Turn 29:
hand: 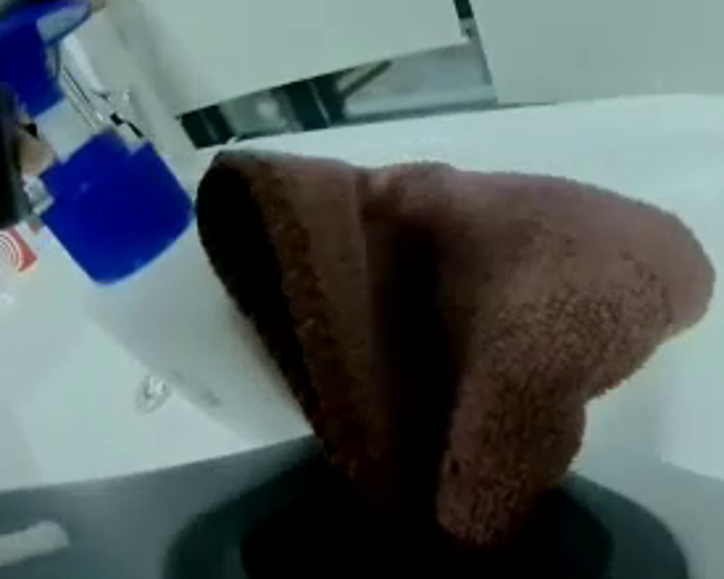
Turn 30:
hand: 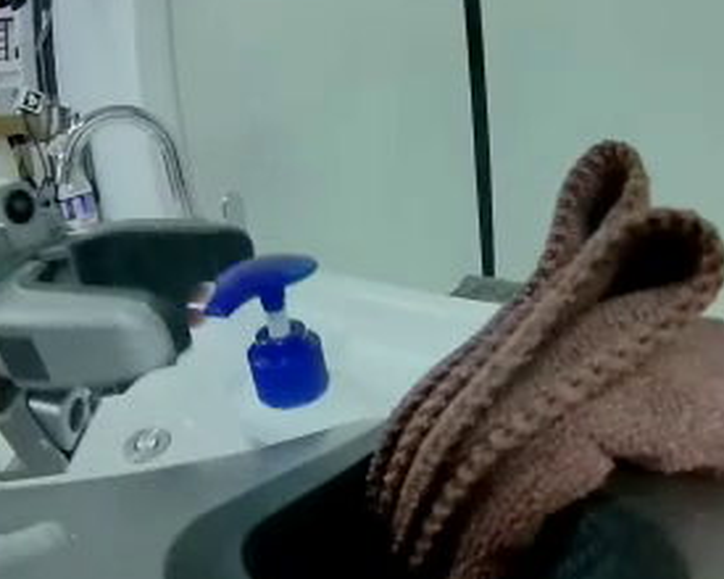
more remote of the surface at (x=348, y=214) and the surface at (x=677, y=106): the surface at (x=348, y=214)
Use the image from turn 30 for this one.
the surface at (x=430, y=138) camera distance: 104.0 cm
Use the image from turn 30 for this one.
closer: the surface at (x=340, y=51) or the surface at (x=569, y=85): the surface at (x=569, y=85)
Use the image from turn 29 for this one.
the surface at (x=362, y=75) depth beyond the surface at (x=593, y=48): 42.0 cm
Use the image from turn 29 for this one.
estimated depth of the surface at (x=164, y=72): 163.9 cm
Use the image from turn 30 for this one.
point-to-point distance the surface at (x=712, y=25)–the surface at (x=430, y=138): 75.3 cm
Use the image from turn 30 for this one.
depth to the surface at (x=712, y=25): 48.2 cm
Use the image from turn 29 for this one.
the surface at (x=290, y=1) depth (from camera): 97.5 cm
